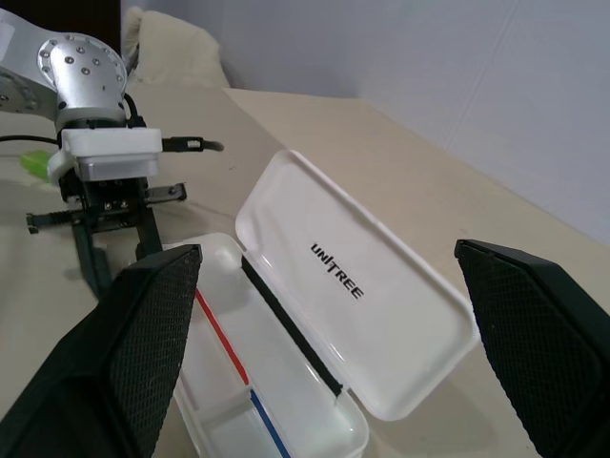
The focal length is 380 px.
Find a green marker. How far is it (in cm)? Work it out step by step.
Pixel: (35, 164)
Edge pixels: (34, 176), (36, 151)
Apparent size = √((36 − 34)² + (176 − 151)²) = 25 px
Physical size ≈ 2.4 cm
Distance from the camera = focal length × physical size / apparent size = 380 × 2.4 / 25 = 36.5 cm
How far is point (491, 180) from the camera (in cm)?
66.6
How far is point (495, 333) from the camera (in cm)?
8.3
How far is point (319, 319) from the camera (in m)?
0.27
